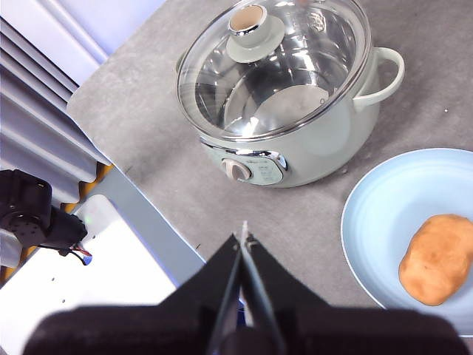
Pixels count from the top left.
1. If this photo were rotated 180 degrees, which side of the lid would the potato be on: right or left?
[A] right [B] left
B
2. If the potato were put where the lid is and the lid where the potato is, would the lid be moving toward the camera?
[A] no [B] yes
B
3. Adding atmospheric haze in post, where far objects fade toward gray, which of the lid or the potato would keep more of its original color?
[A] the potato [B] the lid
A
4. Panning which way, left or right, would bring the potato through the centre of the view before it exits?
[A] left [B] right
B
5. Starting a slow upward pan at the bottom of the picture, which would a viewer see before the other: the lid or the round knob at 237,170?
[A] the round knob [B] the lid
A
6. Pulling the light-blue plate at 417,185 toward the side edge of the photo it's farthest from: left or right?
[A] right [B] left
B
